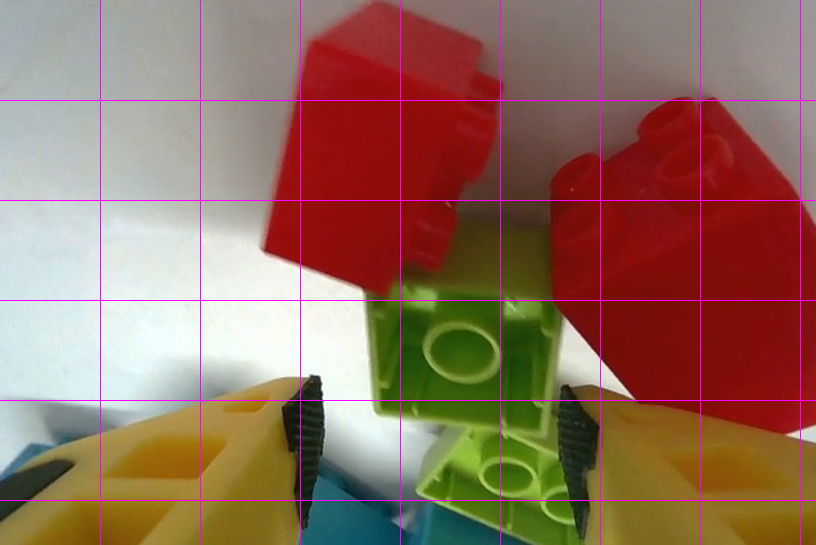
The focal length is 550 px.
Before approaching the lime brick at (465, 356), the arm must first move 2mm to the right and 7mm up.
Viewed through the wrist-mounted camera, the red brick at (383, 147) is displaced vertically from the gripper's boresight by 49mm up.
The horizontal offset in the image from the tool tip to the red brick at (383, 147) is 8mm to the left.
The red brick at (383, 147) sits 66mm from the camera.
